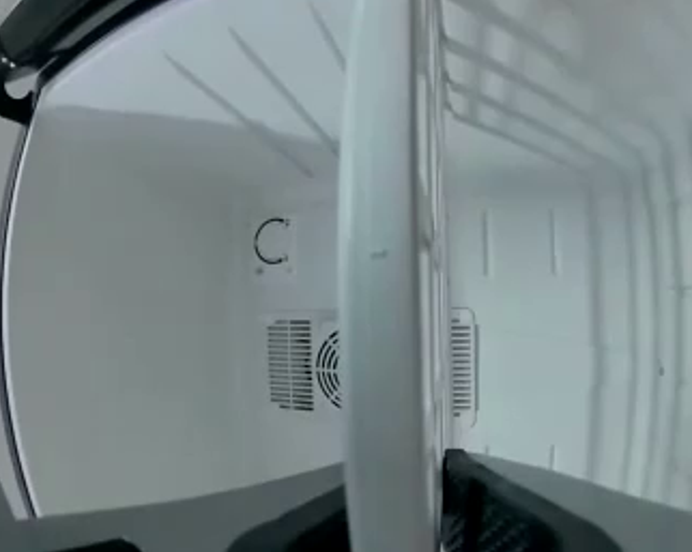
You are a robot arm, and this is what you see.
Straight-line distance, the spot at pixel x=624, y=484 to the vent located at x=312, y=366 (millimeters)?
306 mm
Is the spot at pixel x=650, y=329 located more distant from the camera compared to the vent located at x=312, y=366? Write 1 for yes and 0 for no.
0
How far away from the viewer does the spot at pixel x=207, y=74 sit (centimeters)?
16 cm
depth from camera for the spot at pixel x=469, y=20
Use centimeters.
11 cm
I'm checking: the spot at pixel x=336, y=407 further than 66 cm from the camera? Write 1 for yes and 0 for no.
0
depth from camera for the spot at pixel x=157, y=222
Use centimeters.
25 cm
